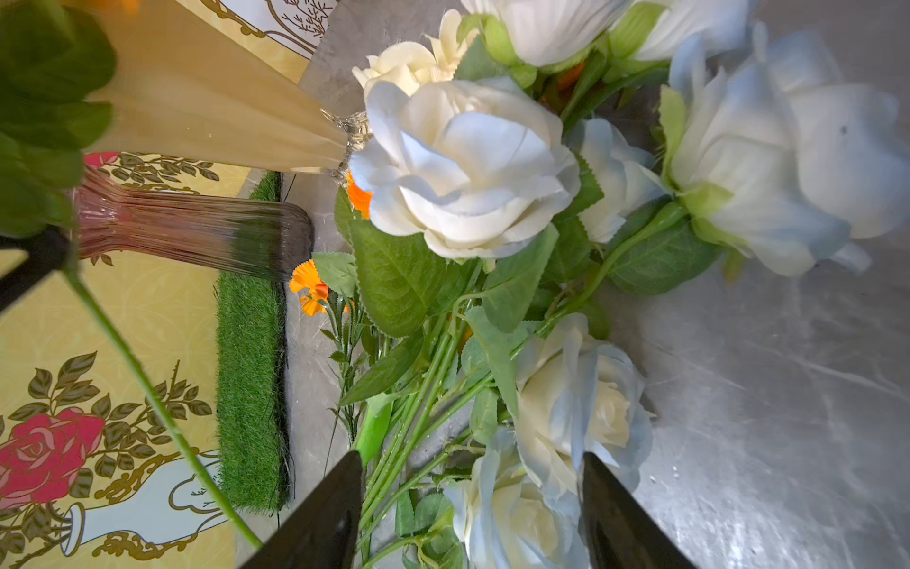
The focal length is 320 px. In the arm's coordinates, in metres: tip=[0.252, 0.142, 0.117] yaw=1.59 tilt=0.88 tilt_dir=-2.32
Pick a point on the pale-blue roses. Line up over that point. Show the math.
Pale-blue roses: pixel (576, 394)
Where the gripper would land: (552, 424)
Offset right in the image ≈ 0.008 m
Offset up in the image ≈ 0.013 m
Image right, in the arm's axes = (cos(yaw), sin(yaw)) = (cos(1.59), sin(1.59)) = (-0.019, 1.000)
Image up, in the arm's axes = (-sin(yaw), cos(yaw)) = (-1.000, -0.019)
Move = offset right · image right + offset up · image up = 0.008 · (-0.019, 1.000) + 0.013 · (-1.000, -0.019) = (-0.013, 0.008) m
Goal = tip + move = (0.252, 0.142) + (-0.013, 0.008) = (0.239, 0.150) m
Distance to move = √((-0.013)² + 0.008²) = 0.015 m
Lined up to begin with (within 0.02 m)? 0.015 < 0.02, so yes
